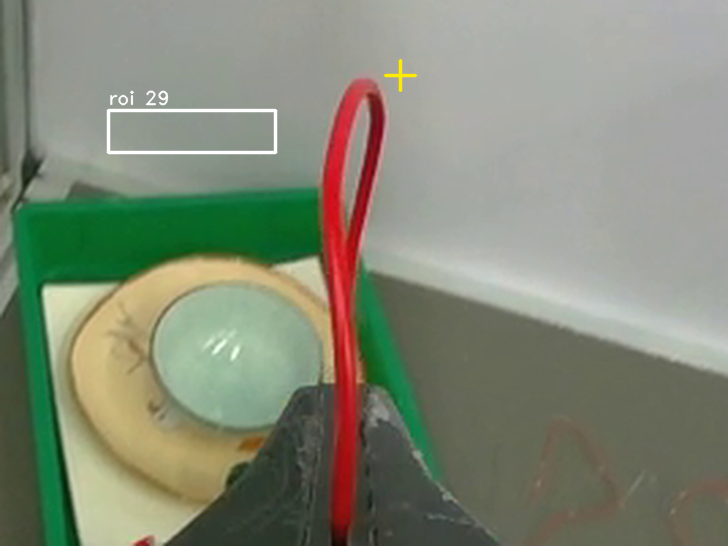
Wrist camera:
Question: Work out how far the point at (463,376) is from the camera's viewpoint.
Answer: about 82.5cm

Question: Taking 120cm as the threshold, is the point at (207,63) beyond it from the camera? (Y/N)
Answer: N

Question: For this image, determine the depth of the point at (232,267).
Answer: about 77.3cm

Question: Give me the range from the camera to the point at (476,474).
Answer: about 77.0cm

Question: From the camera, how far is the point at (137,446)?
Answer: about 68.2cm

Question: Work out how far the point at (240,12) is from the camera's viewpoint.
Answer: about 76.2cm

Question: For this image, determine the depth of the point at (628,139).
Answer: about 77.9cm

